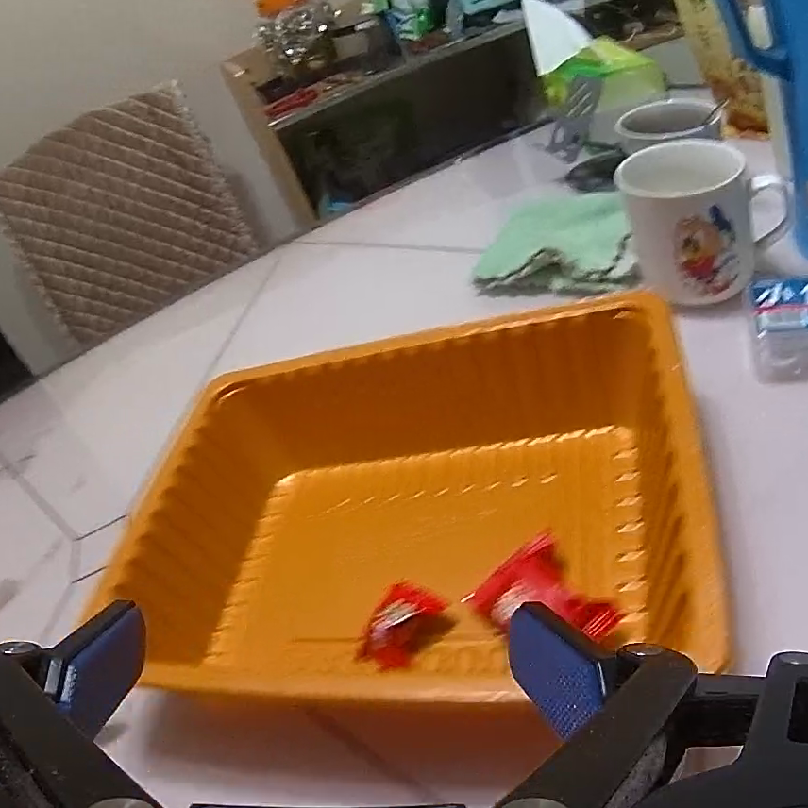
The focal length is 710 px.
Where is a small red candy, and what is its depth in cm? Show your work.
Position in the image: (404, 614)
Opposite edges: (375, 661), (424, 589)
Size in the image = sqrt((424 - 375)^2 + (661 - 589)^2) = 87 px
Real size: about 3.9 cm
Depth = focal length * real size / size in the image = 710 * 3.9 / 87 = 31.8 cm
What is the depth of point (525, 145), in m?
0.702
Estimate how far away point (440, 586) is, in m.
0.327
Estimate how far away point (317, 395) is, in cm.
40.5
